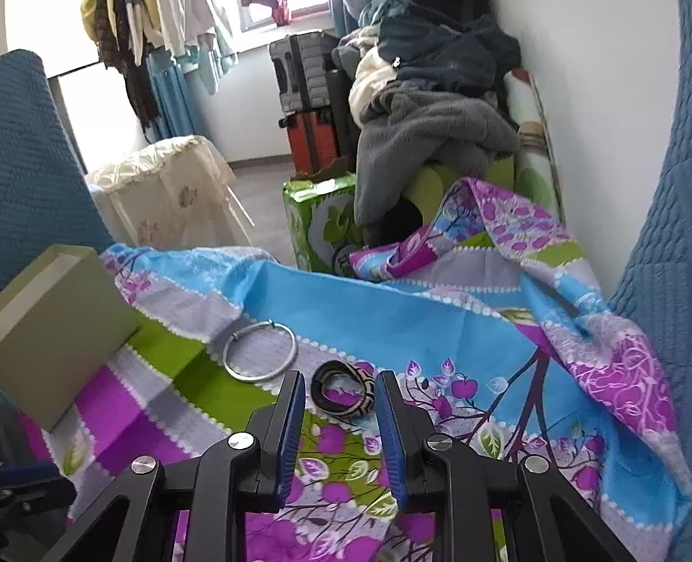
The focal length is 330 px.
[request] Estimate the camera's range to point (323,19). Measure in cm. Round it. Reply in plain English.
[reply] Point (323,19) has a depth from the camera of 148 cm.
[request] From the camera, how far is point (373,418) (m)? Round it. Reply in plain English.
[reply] The estimated depth of point (373,418) from the camera is 0.21 m.
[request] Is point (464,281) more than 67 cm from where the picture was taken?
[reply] no
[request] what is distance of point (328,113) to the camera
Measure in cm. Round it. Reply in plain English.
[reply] Point (328,113) appears at a camera distance of 139 cm.
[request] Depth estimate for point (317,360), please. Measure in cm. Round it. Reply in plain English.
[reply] The estimated depth of point (317,360) from the camera is 26 cm.
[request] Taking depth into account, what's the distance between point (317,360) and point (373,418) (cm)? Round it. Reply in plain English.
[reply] Point (317,360) and point (373,418) sit about 7 cm from each other.
